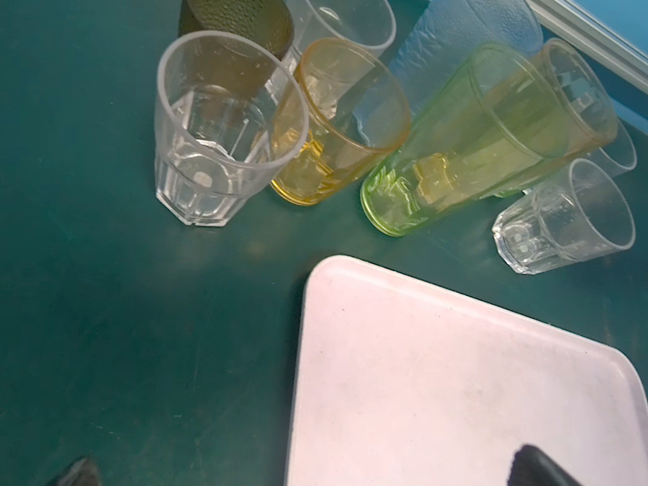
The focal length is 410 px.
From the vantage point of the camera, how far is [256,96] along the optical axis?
0.807 feet

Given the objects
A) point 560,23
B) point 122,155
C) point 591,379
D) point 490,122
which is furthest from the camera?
point 560,23

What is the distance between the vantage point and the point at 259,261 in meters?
0.280

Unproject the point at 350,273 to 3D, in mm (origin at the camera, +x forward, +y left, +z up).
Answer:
(311, -18, -22)

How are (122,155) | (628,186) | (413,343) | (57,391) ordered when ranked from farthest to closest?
(628,186) → (413,343) → (122,155) → (57,391)

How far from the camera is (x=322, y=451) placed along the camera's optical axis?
0.831 feet

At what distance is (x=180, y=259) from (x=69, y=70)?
14.1cm

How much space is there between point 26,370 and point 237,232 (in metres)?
0.138

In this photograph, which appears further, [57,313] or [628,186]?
[628,186]

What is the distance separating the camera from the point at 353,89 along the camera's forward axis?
294 mm

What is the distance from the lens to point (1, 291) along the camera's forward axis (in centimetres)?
20.1

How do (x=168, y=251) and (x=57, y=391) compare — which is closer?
(x=57, y=391)

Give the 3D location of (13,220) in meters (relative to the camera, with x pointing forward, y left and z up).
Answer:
(0.214, 0.172, 0.012)

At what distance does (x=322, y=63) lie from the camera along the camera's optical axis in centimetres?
26.9

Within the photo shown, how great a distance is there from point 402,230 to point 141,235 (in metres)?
0.205

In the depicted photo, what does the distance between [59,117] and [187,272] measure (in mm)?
122

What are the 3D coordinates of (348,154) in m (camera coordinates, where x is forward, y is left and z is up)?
(0.252, -0.014, 0.050)

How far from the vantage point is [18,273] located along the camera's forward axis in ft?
0.681

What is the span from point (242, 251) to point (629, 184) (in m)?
0.628

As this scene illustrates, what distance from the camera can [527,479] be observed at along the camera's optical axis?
88mm

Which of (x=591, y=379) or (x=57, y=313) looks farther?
(x=591, y=379)

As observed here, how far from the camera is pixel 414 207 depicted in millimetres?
315

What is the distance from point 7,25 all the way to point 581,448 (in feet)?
1.762
